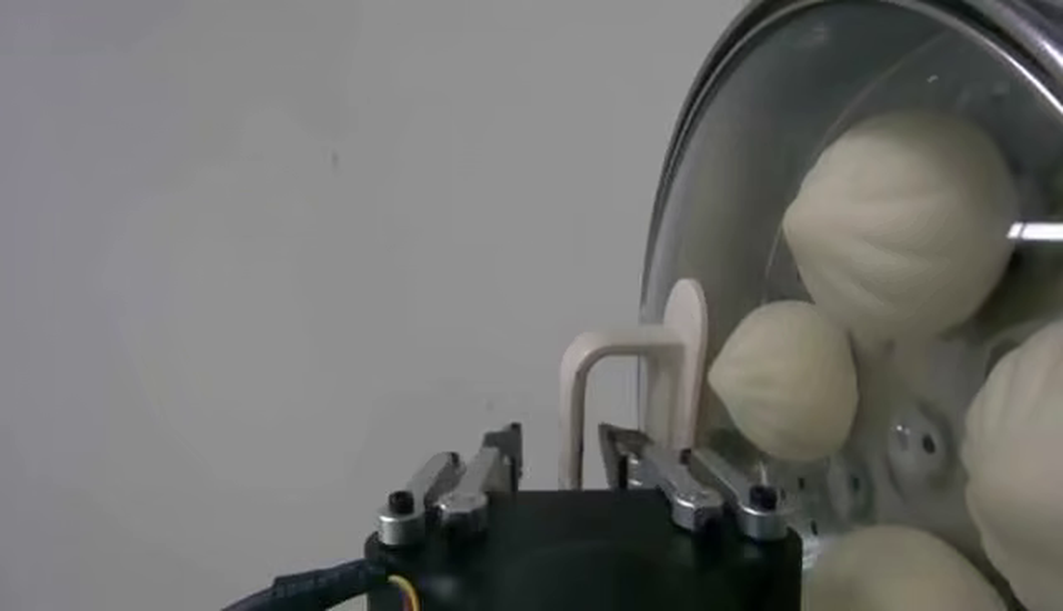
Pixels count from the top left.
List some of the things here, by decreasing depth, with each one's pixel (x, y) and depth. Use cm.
white steamed bun: [784, 377], 24.0 cm
white steamed bun: [874, 568], 18.3 cm
white steamed bun: [901, 226], 16.0 cm
white steamed bun: [1012, 450], 10.9 cm

